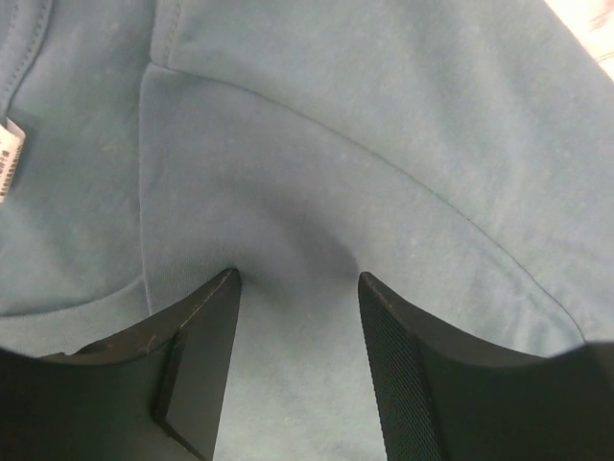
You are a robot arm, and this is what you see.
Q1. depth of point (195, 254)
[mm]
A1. 144

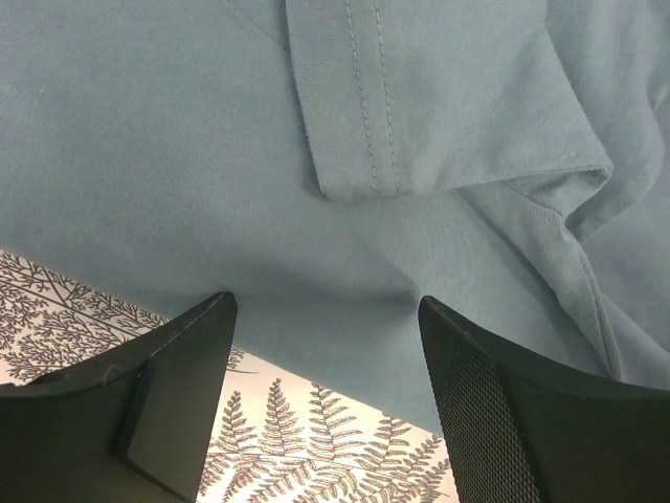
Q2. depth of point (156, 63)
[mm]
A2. 119

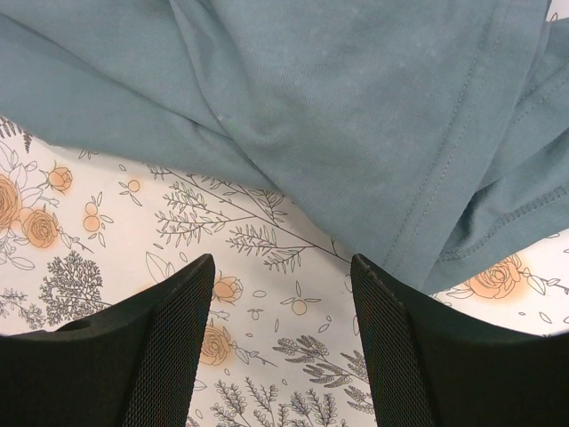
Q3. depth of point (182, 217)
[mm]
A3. 222

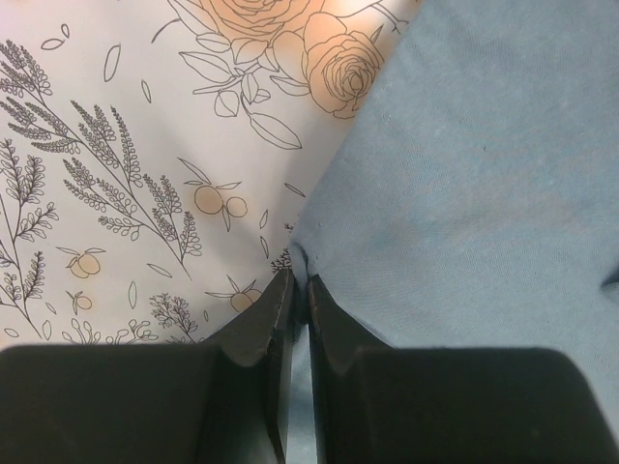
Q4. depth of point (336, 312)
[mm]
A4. 99

